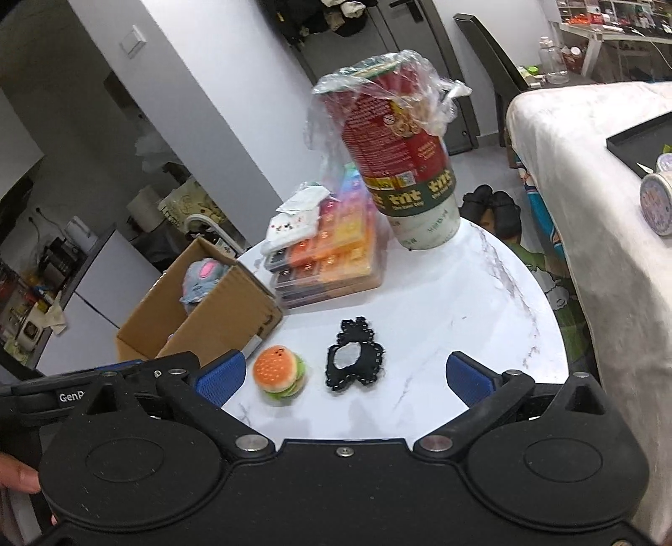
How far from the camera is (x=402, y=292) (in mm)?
325

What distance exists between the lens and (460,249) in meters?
0.326

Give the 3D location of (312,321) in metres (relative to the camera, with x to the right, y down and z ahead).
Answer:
(-0.038, 0.052, 0.356)

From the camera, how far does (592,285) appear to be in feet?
1.951

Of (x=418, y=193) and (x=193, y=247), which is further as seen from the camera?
(x=193, y=247)

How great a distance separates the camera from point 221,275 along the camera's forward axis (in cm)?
36.2

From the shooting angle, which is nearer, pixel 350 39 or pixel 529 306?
pixel 529 306

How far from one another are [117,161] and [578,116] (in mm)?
2645

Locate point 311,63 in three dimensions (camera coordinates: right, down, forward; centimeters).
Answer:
(-18.8, -116.9, 141.9)

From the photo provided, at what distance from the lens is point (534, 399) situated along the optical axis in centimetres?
7.4

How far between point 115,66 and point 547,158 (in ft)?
4.659

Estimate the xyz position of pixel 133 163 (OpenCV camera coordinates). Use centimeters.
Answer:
(-150.3, -80.5, 174.8)

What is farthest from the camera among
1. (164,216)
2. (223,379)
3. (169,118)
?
(164,216)

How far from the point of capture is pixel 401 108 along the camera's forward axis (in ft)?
0.777

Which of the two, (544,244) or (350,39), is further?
(350,39)

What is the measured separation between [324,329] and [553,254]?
1.046 metres

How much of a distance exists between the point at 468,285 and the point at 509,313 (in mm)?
54

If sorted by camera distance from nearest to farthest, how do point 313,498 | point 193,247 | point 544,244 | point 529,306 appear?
1. point 313,498
2. point 529,306
3. point 193,247
4. point 544,244

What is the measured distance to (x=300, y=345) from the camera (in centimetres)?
33.9

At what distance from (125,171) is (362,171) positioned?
2.287 metres

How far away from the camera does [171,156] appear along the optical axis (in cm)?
112.7

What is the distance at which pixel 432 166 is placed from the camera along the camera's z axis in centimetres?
28.0

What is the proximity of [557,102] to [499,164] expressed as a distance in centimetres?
66.8
